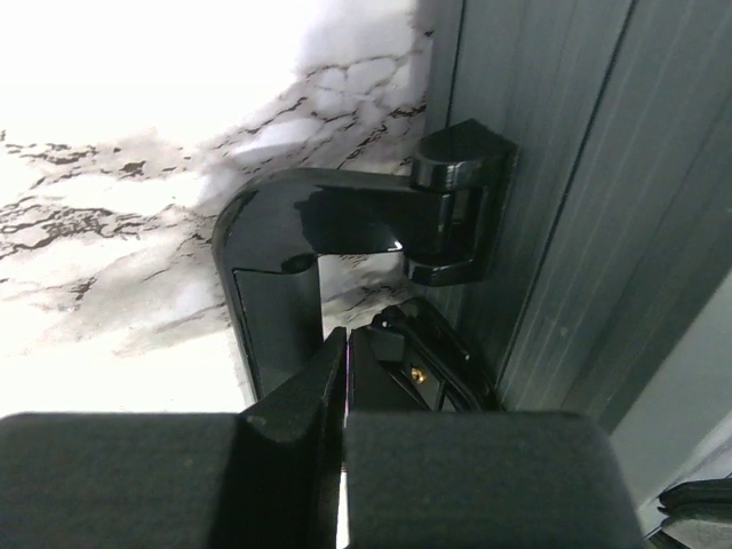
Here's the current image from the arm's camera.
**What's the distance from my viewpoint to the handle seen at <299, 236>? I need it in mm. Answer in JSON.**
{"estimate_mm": 107}

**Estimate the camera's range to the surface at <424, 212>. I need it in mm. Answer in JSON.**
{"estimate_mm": 101}

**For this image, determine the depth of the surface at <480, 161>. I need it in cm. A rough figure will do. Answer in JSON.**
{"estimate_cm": 9}

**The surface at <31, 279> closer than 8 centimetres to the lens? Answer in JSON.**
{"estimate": false}

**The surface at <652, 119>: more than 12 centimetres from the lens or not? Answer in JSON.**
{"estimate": false}

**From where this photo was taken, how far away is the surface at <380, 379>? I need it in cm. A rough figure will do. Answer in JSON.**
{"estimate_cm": 10}

